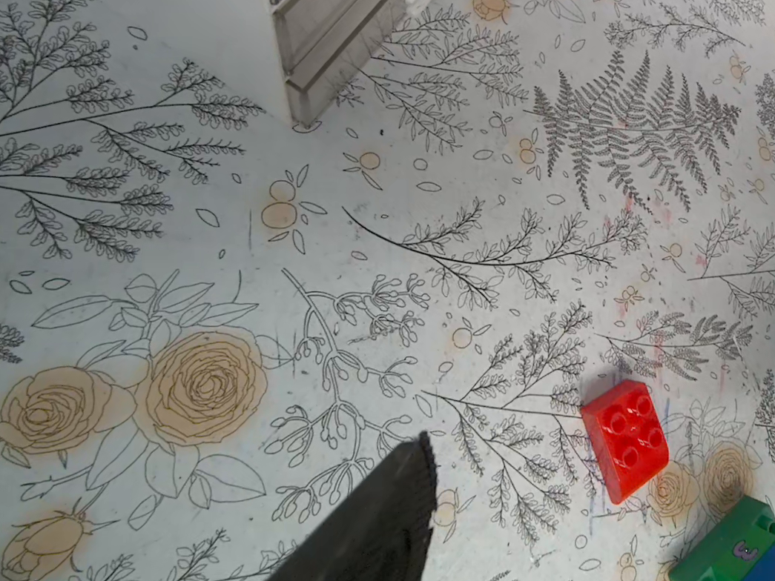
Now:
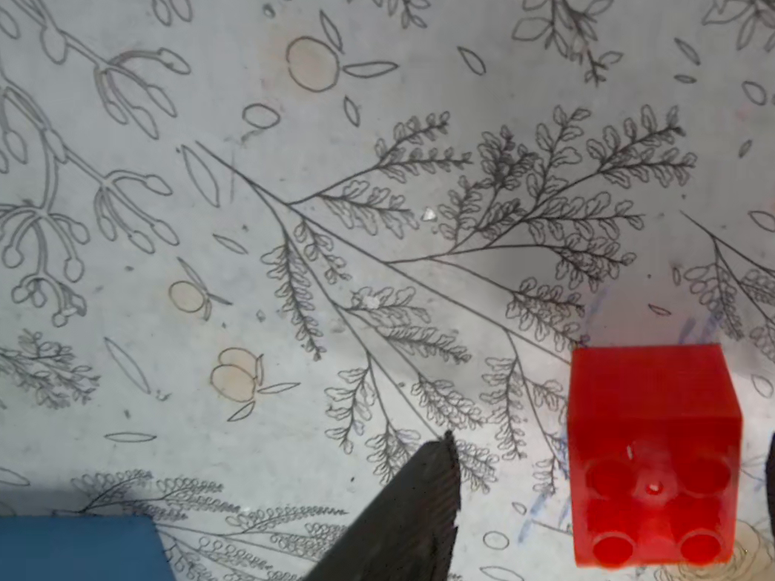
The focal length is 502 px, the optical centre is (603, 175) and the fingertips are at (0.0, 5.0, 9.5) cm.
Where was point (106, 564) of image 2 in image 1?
out of view
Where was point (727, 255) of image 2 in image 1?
[614, 342]
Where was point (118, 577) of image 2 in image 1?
out of view
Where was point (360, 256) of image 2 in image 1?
[491, 410]
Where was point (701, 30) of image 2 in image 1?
[578, 273]
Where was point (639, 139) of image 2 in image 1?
[573, 314]
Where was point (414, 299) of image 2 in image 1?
[515, 419]
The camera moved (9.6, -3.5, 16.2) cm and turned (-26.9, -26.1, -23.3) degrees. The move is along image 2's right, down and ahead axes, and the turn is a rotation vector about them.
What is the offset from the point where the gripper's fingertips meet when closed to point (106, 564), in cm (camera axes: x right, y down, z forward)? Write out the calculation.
Same point in image 1: out of view, so can't triangulate
Depth ≈ 11.0 cm
Right of the camera ≈ -11.0 cm
Down from the camera ≈ 8.0 cm
Offset = (right, down, depth) - fingertips = (-11.0, 8.0, 11.0) - (0.0, 5.0, 9.5) = (-11.0, 3.0, 1.5) cm
If I closed now, would that point be between the fingertips? no
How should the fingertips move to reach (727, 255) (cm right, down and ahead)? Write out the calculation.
Same point in image 1: (614, 342)
Lens distortion: small, but non-square pixels can throw off triangulation
Depth ≈ 10.0 cm
Right of the camera = (x - centre x) * depth / focal length = (727 - 603) * 10.0 / 502 = 2.5 cm
Down from the camera = (y - centre y) * depth / focal length = (255 - 175) * 10.0 / 502 = 1.6 cm
Offset = (right, down, depth) - fingertips = (2.5, 1.6, 10.0) - (0.0, 5.0, 9.5) = (2.5, -3.4, 0.5) cm
If I closed now, would that point be between the fingertips? no
